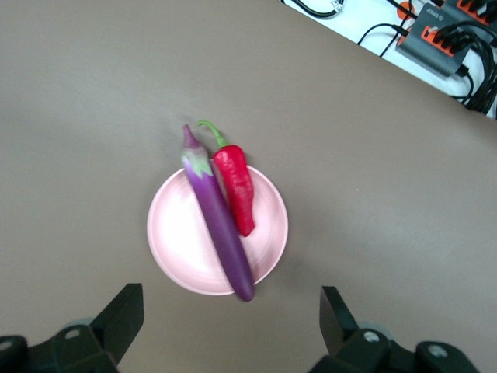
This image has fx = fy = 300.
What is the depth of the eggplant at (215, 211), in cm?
41.0
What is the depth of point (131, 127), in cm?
43.8
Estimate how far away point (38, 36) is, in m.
0.42
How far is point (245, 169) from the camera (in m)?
0.40
